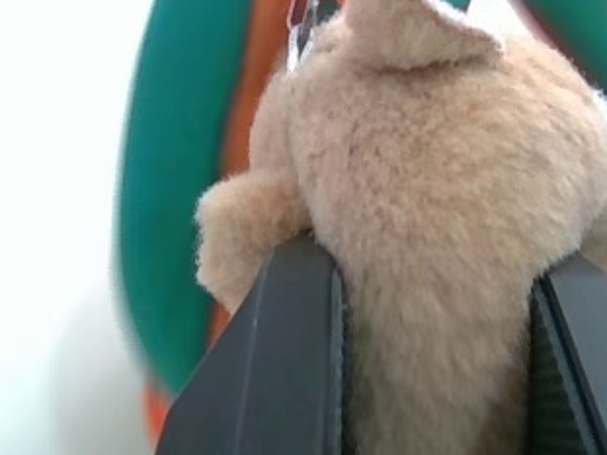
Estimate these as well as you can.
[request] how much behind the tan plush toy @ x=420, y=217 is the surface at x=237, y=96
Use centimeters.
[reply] Roughly 7.6 cm
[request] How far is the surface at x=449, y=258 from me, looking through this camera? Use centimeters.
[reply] Roughly 7.4 cm
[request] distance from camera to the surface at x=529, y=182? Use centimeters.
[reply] Roughly 7.7 cm
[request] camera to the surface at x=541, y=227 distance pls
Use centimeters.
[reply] Roughly 7.6 cm
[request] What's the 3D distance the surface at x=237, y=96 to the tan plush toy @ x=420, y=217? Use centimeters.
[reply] Roughly 8.4 cm
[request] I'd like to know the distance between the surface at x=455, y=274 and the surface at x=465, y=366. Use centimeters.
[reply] Roughly 0.9 cm
